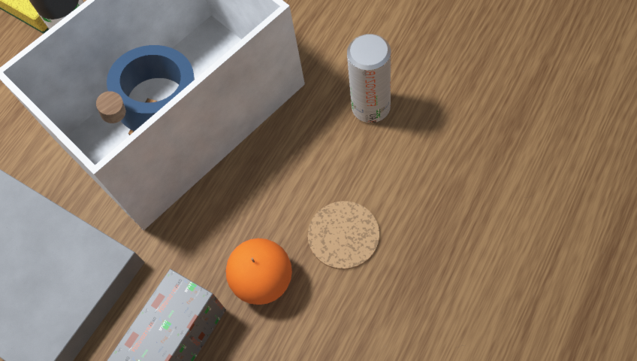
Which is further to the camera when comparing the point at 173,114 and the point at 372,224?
the point at 372,224

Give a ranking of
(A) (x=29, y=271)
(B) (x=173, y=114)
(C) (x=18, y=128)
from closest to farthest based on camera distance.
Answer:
1. (B) (x=173, y=114)
2. (A) (x=29, y=271)
3. (C) (x=18, y=128)

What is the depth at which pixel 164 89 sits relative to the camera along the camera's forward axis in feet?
3.248

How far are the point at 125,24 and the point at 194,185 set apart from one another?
233 millimetres

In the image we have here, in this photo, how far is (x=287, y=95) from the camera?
958mm

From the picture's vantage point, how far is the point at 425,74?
96.5 cm

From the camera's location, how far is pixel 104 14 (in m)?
0.880

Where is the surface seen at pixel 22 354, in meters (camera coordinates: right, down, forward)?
(-0.346, 0.203, 0.803)

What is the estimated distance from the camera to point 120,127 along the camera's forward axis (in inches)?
38.14

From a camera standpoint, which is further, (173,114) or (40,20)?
(40,20)

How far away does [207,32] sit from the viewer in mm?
1026

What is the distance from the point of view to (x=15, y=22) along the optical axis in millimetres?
1072

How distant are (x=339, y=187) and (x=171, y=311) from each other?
26.9cm

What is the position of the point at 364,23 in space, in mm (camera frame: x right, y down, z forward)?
(68, -230, 1011)

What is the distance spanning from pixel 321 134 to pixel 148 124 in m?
0.258

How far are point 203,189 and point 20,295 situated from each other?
257 millimetres

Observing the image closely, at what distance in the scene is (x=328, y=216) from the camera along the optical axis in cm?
88.2
